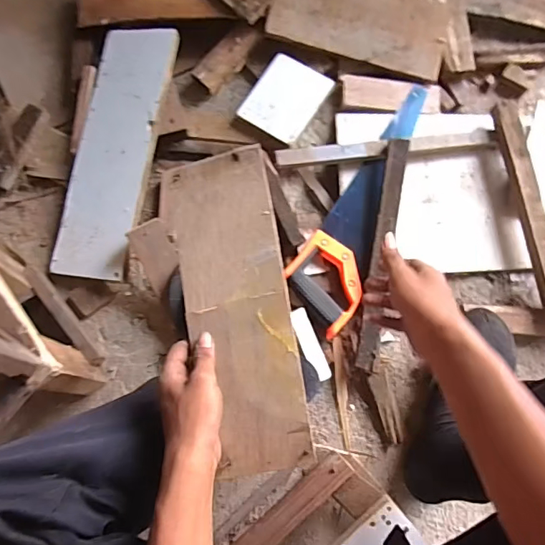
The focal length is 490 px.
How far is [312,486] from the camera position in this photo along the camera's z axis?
1.898 ft

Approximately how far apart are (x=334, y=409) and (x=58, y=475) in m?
0.425

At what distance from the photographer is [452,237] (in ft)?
2.610

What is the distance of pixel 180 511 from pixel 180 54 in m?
0.697

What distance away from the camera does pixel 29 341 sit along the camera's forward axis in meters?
0.480

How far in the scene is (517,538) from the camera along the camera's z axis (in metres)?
0.346

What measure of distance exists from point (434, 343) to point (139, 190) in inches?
18.86

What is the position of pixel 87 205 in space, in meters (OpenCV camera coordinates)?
(-0.281, -0.100, 0.730)

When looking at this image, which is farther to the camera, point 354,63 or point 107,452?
point 354,63

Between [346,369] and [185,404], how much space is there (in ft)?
1.229

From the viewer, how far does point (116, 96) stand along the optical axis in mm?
776

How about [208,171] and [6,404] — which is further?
[208,171]

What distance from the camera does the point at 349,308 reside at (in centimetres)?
73.5

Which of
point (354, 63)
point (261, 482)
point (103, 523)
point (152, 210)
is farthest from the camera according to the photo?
point (354, 63)

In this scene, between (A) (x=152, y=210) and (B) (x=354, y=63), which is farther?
(B) (x=354, y=63)

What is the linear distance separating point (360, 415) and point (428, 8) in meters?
0.667

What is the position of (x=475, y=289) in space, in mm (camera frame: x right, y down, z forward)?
(321, 30, 796)

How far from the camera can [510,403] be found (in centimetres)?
37.8

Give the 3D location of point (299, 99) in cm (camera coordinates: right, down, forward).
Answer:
(4.1, -27.2, 80.4)

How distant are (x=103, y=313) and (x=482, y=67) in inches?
29.90

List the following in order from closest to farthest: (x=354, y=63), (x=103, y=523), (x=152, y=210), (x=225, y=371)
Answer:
(x=103, y=523), (x=225, y=371), (x=152, y=210), (x=354, y=63)

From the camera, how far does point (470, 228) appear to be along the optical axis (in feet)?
2.643

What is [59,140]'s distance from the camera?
2.599 feet
